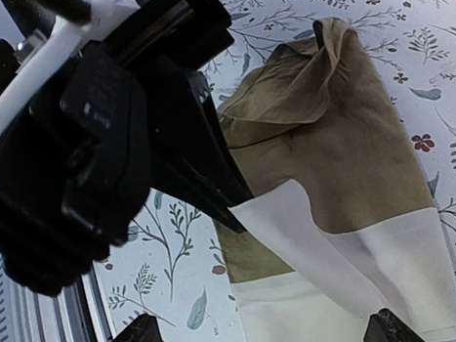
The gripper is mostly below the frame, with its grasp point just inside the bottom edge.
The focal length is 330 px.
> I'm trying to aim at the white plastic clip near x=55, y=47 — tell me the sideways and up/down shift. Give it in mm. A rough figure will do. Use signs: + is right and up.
-39, 84
